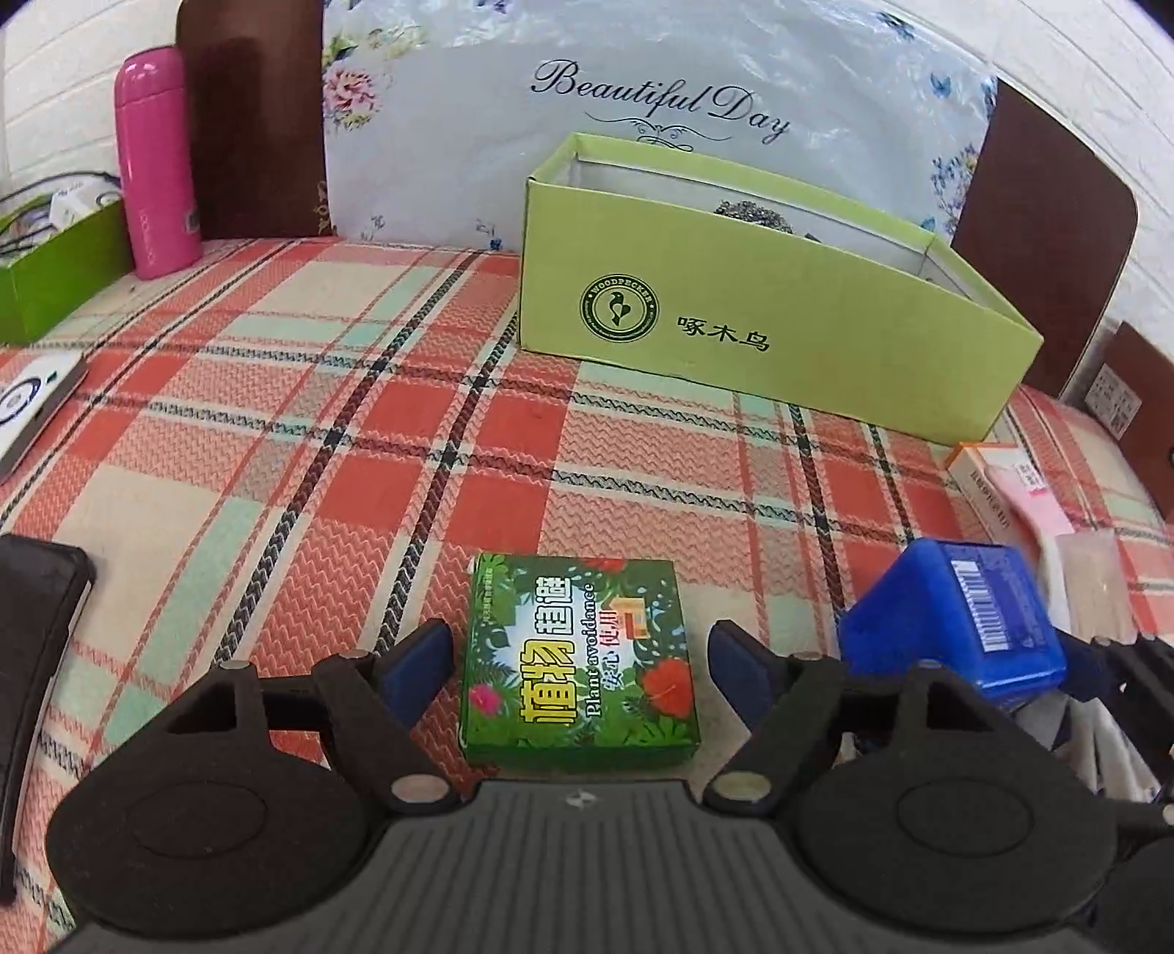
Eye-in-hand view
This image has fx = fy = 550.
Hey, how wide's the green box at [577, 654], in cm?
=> 5.7 centimeters
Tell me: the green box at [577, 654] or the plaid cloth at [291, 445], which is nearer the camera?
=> The green box
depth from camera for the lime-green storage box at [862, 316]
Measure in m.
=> 0.221 meters
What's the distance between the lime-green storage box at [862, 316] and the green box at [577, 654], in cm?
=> 20.2 centimeters
